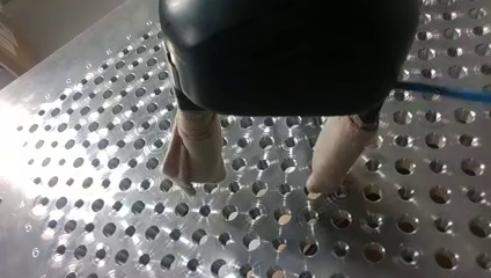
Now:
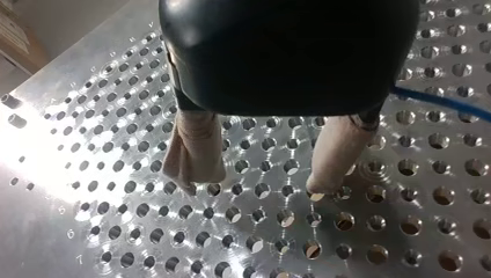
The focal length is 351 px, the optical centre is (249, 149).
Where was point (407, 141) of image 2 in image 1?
[403, 141]
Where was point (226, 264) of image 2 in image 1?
[222, 262]
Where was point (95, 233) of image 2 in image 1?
[89, 230]
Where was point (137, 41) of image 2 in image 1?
[133, 39]
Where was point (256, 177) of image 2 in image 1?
[253, 175]
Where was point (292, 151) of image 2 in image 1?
[289, 149]
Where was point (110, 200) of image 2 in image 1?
[105, 197]
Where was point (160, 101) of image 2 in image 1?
[157, 99]
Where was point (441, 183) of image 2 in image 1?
[438, 182]
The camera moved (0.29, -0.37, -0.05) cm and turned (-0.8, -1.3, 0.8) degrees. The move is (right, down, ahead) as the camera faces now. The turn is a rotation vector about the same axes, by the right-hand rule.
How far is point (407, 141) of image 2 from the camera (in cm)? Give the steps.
Match in image 1: (403, 141)
Lens distortion: small
Corrected for the turn = (403, 141) rotated by (0.8, 1.3, -0.8) degrees = (413, 134)
Shift in y = 134 - 141 = -7 px, too small to triangulate
Depth ≈ 17.3 cm
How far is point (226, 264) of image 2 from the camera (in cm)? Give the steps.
Match in image 1: (222, 262)
Lens distortion: small
Corrected for the turn = (222, 262) rotated by (0.8, 1.3, -0.8) degrees = (232, 257)
Shift in y = 257 - 264 = -7 px, too small to triangulate
Depth ≈ 17.1 cm
